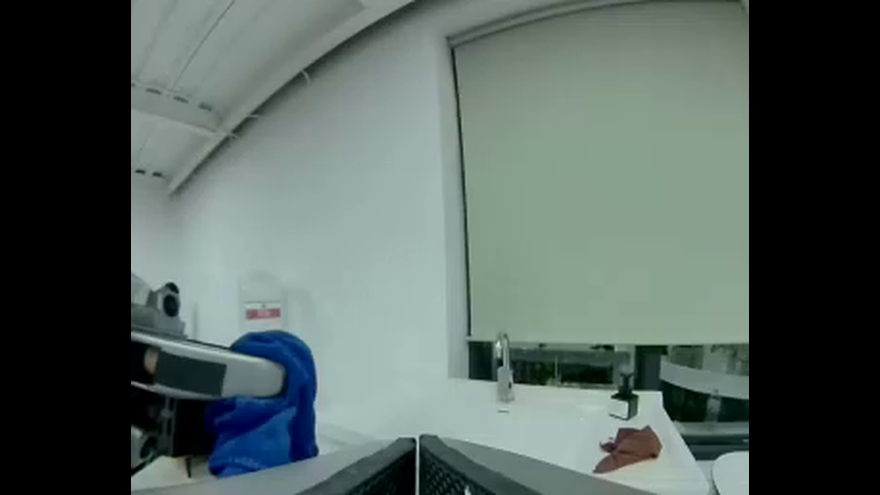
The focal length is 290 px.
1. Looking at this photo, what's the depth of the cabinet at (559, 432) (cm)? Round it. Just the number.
68
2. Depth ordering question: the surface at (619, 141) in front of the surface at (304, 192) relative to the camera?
yep
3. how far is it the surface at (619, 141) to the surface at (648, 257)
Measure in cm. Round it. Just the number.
48
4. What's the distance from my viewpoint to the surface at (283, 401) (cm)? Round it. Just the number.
14
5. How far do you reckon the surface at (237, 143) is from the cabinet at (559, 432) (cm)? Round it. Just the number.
319
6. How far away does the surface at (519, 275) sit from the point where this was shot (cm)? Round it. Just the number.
120
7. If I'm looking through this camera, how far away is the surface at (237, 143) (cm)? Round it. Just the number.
235
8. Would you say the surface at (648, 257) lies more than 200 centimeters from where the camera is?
nope
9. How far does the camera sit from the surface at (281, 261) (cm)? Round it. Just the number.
171
